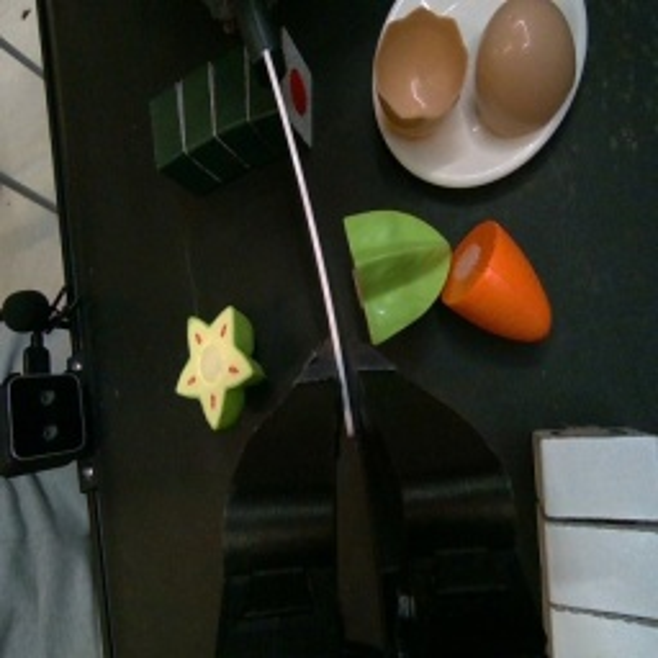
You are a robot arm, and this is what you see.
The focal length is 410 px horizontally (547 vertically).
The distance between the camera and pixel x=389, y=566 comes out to 10.5cm.
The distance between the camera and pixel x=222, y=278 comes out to 27.3cm.
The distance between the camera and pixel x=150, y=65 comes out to 32.2cm.
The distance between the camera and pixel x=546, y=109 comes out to 18.5cm.
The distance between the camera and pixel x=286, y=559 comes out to 7.1cm.
